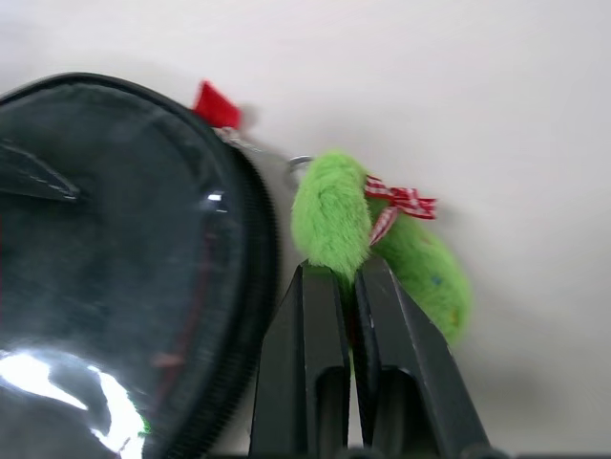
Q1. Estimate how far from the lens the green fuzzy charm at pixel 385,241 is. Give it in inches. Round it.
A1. 4

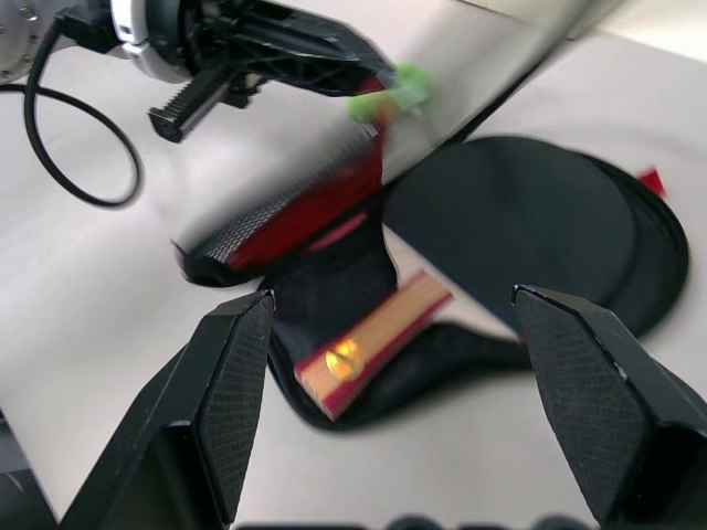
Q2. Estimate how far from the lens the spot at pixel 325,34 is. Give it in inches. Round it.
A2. 7

